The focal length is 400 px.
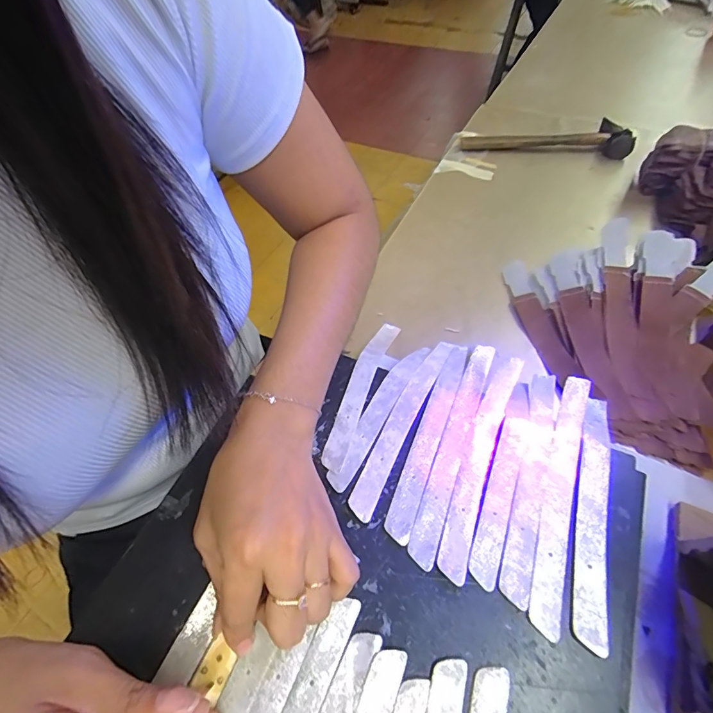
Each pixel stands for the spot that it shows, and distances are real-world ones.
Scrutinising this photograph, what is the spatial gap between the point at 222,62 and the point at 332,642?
325 mm

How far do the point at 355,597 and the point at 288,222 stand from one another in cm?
28.0

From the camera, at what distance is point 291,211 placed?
308 millimetres

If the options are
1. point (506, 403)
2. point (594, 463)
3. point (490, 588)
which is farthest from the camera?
point (506, 403)

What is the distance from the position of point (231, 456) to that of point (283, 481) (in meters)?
0.037

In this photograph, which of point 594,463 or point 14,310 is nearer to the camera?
point 14,310

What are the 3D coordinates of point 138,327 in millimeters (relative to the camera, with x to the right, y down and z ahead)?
(-108, -14, 196)

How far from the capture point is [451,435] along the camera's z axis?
0.305 m

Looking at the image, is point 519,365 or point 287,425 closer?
point 287,425

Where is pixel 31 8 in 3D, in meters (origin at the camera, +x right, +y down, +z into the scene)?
(-0.084, -0.090, 0.103)

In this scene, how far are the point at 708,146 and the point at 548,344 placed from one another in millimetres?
340

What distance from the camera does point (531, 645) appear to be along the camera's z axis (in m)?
0.230

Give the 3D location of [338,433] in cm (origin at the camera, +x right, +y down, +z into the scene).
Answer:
(-1.4, 6.0, 31.0)

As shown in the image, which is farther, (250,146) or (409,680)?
(250,146)

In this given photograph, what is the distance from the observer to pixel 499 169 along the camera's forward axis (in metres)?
0.597

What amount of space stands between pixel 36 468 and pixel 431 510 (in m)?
0.226

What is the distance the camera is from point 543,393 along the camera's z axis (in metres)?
0.338

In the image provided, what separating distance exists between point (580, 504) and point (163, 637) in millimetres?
281

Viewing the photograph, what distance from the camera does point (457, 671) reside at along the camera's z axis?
0.222 metres

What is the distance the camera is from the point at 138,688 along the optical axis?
0.183m

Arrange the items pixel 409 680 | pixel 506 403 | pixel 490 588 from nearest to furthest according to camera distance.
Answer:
pixel 409 680 < pixel 490 588 < pixel 506 403

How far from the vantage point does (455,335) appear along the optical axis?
42.1 centimetres

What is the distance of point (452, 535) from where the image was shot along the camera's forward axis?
26.4 cm
